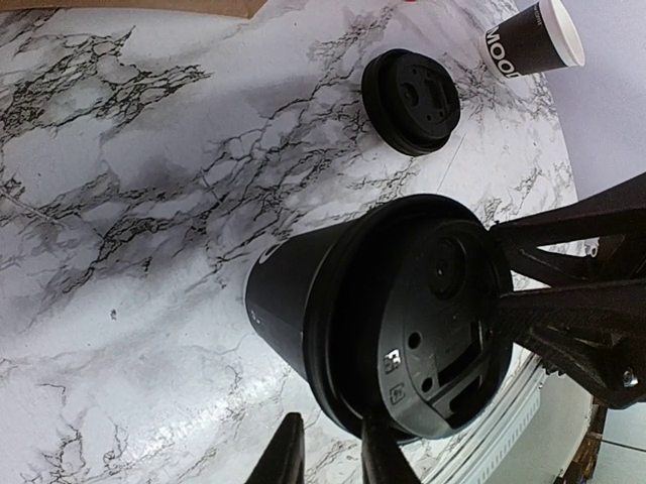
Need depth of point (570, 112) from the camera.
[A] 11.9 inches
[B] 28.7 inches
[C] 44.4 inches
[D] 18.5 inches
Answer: D
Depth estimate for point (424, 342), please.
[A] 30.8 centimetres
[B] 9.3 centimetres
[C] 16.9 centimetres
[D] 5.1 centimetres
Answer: B
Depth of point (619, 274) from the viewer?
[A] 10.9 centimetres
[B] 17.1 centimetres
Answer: A
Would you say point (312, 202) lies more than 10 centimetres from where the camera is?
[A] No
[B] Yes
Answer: B
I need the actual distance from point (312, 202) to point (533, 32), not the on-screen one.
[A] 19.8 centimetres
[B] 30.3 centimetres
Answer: B
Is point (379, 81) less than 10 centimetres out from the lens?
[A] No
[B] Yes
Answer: A
